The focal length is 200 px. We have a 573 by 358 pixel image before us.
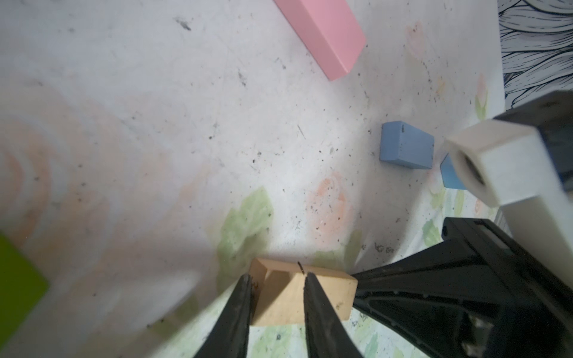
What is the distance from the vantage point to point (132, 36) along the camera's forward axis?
7.6cm

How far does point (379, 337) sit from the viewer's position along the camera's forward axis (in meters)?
0.177

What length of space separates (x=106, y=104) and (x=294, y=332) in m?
0.146

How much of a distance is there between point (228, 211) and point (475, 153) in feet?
0.375

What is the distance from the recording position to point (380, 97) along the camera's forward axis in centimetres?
16.2

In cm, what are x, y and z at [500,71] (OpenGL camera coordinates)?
(37.8, 16.1, -34.3)

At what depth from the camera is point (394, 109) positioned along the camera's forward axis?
174 mm

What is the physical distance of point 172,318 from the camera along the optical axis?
3.44 inches

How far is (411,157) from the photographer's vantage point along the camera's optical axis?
6.39 inches

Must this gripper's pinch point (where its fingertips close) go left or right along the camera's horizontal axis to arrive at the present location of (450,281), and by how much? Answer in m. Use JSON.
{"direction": "right", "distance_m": 0.095}

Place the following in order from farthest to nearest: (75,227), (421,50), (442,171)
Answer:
1. (442,171)
2. (421,50)
3. (75,227)

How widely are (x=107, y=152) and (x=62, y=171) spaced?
1.3 centimetres

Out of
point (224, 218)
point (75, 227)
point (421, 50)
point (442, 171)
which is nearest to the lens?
point (75, 227)

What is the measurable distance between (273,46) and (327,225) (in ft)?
0.350

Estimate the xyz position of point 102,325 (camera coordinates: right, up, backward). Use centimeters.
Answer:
(-6.6, -5.4, -7.5)

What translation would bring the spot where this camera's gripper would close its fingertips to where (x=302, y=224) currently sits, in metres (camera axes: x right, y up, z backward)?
(0.015, 0.021, -0.029)

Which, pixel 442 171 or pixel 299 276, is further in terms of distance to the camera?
pixel 442 171

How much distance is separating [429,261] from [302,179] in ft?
0.307

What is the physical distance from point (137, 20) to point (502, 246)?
0.714ft

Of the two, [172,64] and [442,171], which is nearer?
[172,64]

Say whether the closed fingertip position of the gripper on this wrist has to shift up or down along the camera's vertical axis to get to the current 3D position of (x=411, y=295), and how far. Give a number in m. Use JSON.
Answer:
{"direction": "down", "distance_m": 0.018}

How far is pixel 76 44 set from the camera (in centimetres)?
6.8

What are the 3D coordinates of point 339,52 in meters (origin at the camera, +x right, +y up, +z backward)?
(0.034, 0.064, -0.114)

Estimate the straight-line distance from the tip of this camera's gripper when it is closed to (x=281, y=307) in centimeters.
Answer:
1.2

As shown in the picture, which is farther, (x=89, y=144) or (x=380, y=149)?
(x=380, y=149)

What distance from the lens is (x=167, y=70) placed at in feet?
0.271

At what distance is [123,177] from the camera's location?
7.7 cm
